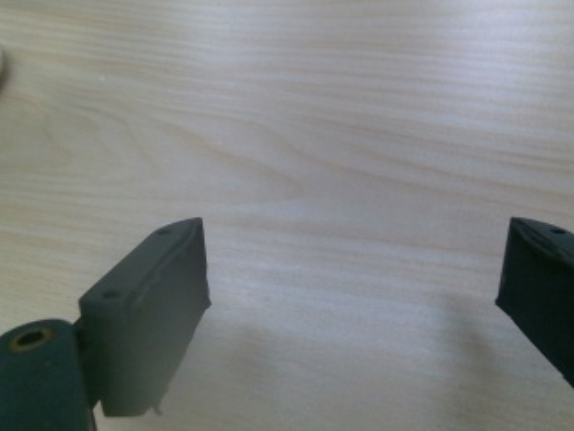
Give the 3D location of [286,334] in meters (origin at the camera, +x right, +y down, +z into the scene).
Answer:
(0.000, 0.036, 0.117)

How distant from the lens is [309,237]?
132mm

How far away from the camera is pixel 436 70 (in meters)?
0.164

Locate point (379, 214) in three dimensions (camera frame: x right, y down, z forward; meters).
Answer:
(0.032, 0.000, 0.133)

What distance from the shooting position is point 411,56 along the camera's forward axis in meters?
0.170

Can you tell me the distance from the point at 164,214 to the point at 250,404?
7.2cm

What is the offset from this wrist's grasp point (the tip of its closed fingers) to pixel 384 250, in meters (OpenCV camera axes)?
(0.014, 0.005, 0.015)

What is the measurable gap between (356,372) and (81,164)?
13.0cm

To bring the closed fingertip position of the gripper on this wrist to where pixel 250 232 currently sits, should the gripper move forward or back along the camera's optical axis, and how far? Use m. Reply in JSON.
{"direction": "forward", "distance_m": 0.025}

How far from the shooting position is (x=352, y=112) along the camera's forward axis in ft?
0.517

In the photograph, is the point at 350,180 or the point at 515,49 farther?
the point at 515,49

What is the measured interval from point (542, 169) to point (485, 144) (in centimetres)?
2.2

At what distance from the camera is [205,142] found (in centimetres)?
15.8

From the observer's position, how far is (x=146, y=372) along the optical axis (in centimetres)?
6.9

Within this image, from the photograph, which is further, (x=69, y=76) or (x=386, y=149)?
(x=69, y=76)

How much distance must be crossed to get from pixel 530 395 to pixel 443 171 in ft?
0.250

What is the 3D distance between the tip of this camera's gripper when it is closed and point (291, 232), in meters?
0.028

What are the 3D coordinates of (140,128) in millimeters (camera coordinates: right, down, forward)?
(-60, -36, 166)

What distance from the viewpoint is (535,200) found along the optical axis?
129mm

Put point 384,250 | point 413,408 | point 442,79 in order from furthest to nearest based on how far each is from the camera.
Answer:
point 442,79, point 384,250, point 413,408

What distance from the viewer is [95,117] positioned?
0.172 metres

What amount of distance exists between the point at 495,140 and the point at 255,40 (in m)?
0.118

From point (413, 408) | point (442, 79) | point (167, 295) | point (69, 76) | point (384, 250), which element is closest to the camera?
point (167, 295)

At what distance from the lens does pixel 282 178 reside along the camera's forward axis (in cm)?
14.5

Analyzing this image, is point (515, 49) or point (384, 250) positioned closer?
point (384, 250)

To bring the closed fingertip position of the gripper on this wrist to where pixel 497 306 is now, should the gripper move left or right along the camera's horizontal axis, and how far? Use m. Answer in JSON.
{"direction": "right", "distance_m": 0.045}

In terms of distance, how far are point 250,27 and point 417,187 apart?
117mm
